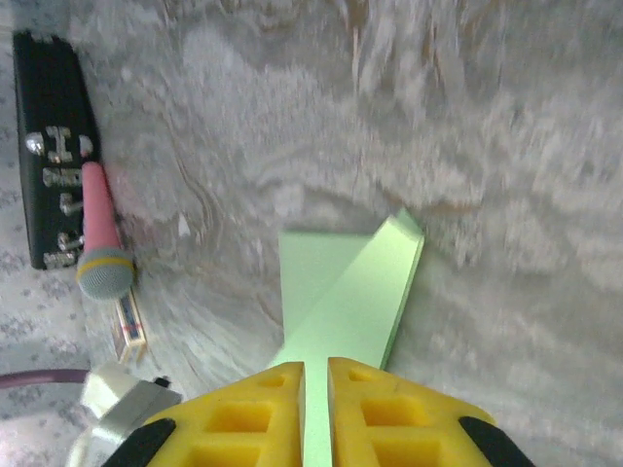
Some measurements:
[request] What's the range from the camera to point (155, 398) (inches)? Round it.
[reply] ~7 inches
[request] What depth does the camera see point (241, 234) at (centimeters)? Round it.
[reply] ~22 centimeters
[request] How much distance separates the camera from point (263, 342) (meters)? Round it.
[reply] ~0.21 meters
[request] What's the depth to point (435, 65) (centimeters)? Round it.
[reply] ~12 centimeters
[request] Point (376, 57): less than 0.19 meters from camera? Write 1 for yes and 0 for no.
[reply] 1
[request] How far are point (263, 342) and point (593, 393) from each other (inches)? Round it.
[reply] ~6 inches
